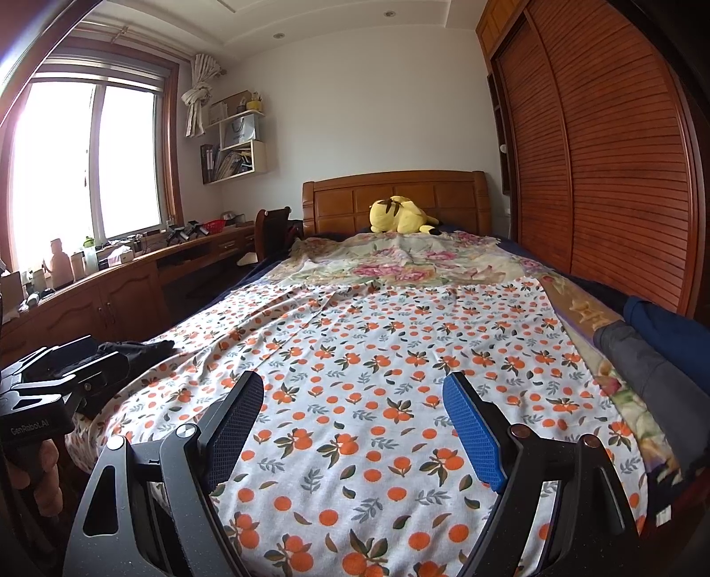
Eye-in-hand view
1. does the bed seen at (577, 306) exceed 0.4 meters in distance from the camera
Yes.
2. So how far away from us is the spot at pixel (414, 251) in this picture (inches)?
58.4 inches.
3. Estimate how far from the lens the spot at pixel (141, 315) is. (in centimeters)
102.7 centimeters.
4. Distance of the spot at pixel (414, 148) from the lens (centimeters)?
182.5 centimeters.
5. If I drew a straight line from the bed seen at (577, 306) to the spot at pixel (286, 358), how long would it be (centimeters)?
75.6 centimeters.
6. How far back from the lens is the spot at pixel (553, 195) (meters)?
0.986 meters.
